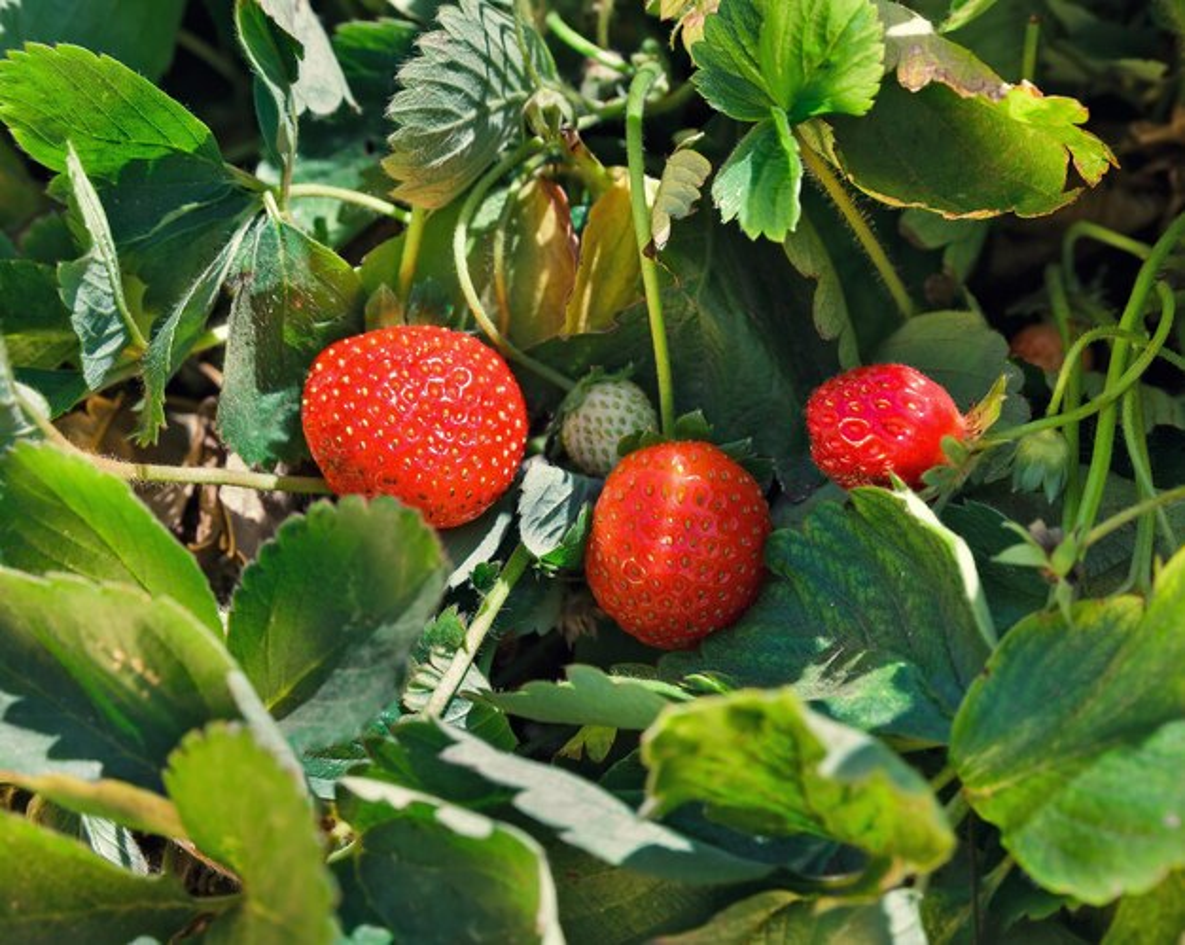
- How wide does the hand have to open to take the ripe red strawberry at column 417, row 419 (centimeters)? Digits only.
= 3.7
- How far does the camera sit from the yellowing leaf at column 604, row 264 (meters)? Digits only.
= 0.373
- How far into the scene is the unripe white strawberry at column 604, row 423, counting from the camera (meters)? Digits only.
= 0.357
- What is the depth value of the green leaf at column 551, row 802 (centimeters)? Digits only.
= 28.8
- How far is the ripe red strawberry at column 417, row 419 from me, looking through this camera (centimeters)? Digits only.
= 34.8
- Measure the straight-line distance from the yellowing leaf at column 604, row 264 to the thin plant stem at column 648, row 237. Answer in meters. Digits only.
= 0.028
